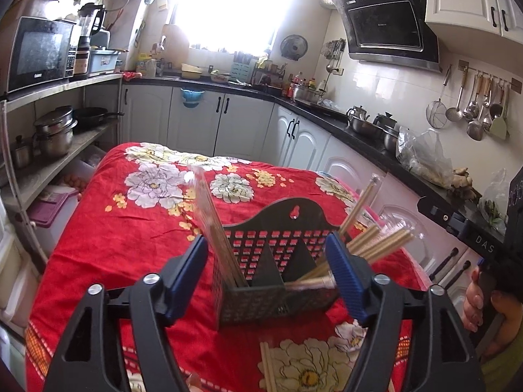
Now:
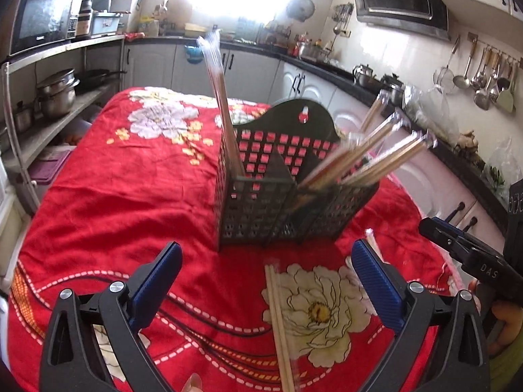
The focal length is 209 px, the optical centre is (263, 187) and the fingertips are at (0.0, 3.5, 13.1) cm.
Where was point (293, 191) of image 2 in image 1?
[283, 291]
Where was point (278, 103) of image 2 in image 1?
[270, 204]
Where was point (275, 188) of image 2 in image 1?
[266, 292]
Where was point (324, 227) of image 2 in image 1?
[315, 305]
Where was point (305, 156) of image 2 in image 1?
[296, 244]
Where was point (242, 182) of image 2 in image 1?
[236, 292]
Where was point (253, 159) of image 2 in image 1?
[246, 253]
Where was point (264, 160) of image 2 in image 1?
[257, 252]
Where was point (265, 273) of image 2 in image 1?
[260, 349]
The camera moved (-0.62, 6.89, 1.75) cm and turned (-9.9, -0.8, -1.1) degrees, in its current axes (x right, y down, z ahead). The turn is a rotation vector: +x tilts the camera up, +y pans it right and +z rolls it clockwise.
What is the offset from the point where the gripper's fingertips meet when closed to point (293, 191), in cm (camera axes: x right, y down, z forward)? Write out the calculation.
In image 1: (283, 291)
Lens distortion: too large to triangulate
Estimated depth ~ 19.0 cm
Right of the camera = (x - centre x) * depth / focal length = (293 - 263) * 19.0 / 209 = 2.7 cm
Down from the camera = (y - centre y) * depth / focal length = (191 - 187) * 19.0 / 209 = 0.4 cm
From the fingertips = (right, down, depth) - fingertips = (2.7, 0.4, 19.0) - (0.0, 3.5, 13.1) = (2.7, -3.1, 5.9) cm
Between the fingers? no
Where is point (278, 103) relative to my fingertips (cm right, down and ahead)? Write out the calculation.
In image 1: (270, 204)
Lens distortion: too large to triangulate
Estimated depth ~ 20.5 cm
Right of the camera ~ 1.6 cm
Down from the camera ~ -8.8 cm
From the fingertips = (right, down, depth) - fingertips = (1.6, -8.8, 20.5) - (0.0, 3.5, 13.1) = (1.6, -12.3, 7.4) cm
Between the fingers? no
